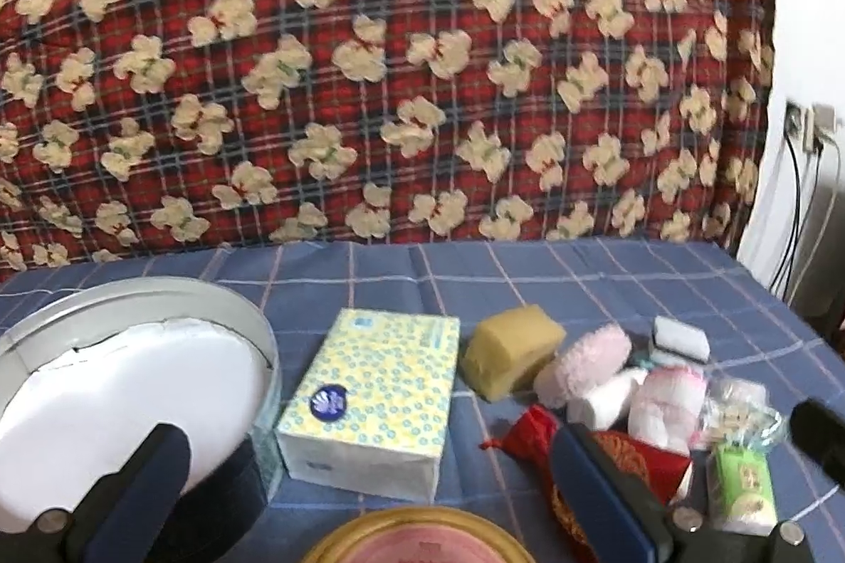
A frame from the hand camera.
> If the tissue pack located at (374,401) were moved slightly rightward in the frame, would it get farther from the pink puff located at (583,365) in the image?
no
> Putting the pink puff located at (583,365) and the tissue pack located at (374,401) in a lunchbox without changing their sideways order in the image, on which side does the pink puff located at (583,365) end up: right or left?
right
